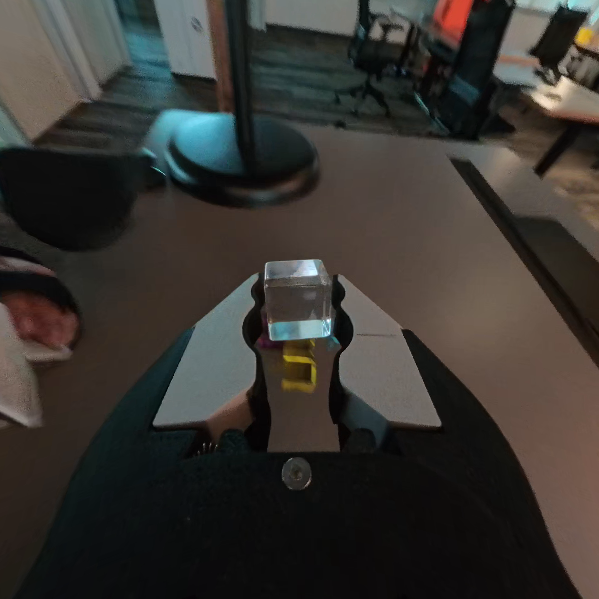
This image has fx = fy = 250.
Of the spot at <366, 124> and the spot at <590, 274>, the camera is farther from the spot at <366, 124>.
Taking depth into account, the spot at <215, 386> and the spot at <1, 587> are 20.1 cm apart.
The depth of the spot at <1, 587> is 13.7 cm.
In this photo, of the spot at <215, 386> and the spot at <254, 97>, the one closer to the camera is the spot at <215, 386>.
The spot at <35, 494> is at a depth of 16.0 cm.
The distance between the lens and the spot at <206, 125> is 41.2 cm.
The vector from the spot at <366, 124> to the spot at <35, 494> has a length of 343.5 cm.
